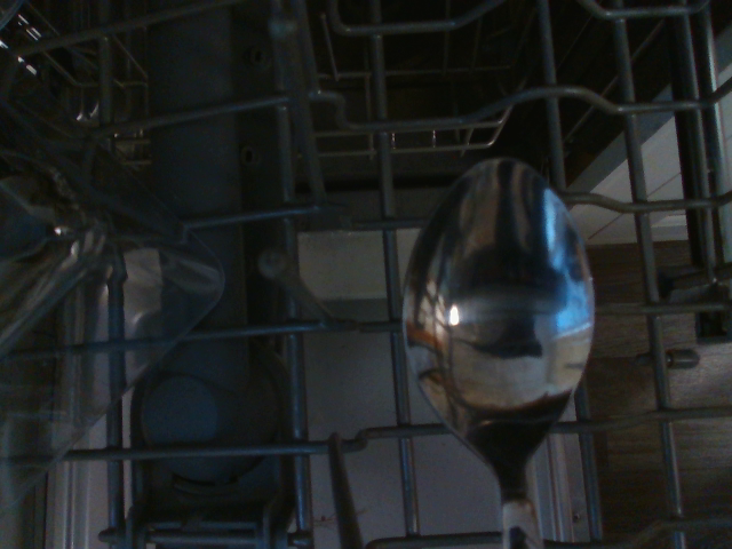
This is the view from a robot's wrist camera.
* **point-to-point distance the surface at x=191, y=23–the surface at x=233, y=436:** 4.7 inches
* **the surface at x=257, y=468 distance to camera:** 8.0 inches
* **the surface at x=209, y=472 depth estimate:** 7.9 inches
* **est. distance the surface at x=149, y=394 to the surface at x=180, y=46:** 4.0 inches
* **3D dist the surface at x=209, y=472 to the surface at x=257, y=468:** 0.5 inches
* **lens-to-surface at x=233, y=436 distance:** 7.8 inches
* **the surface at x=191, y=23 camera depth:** 8.0 inches
